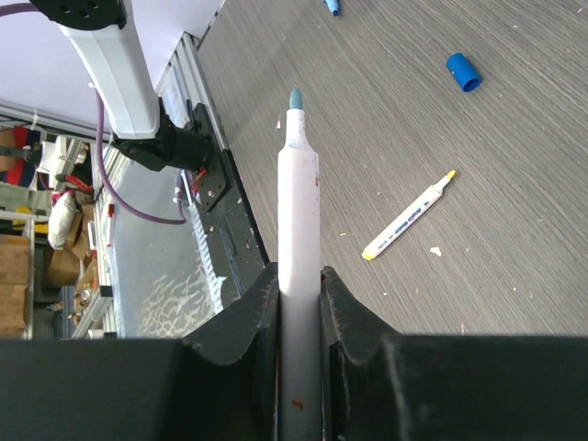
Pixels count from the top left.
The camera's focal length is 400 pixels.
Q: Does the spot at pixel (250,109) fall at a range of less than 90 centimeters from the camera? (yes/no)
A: yes
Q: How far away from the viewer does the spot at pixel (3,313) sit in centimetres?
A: About 333.9 centimeters from the camera.
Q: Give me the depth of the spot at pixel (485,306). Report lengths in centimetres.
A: I'd estimate 28.9 centimeters.
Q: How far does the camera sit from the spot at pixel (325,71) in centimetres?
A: It's about 46.2 centimeters away.
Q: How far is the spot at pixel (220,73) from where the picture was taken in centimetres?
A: Somewhere near 66.2 centimeters.
